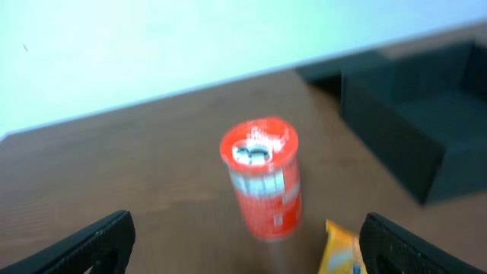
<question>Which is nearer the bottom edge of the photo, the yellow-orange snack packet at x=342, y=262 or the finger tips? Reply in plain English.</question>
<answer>The yellow-orange snack packet at x=342, y=262 is closer to the bottom edge than the finger tips.</answer>
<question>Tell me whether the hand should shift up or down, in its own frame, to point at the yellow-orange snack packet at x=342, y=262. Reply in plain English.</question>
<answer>To aim directly at the yellow-orange snack packet at x=342, y=262, the end effector must shift, in its own frame, down.</answer>
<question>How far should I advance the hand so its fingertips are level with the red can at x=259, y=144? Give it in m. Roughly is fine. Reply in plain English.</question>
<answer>Moving straight along its axis, the tool tip reaches the level of the red can at x=259, y=144 after 0.13 metres.</answer>
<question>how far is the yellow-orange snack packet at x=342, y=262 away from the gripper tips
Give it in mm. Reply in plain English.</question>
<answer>From the end effector fingertips to the yellow-orange snack packet at x=342, y=262 it is 150 millimetres.</answer>
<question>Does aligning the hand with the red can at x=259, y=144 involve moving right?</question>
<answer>Yes.</answer>
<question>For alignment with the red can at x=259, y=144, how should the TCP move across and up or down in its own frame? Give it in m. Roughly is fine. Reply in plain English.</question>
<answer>To line the gripper up with the red can at x=259, y=144 in its own frame, it should move 0.01 metres right and 0.03 metres down.</answer>
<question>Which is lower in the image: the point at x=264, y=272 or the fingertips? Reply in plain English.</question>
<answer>The point at x=264, y=272 is lower in the image.</answer>
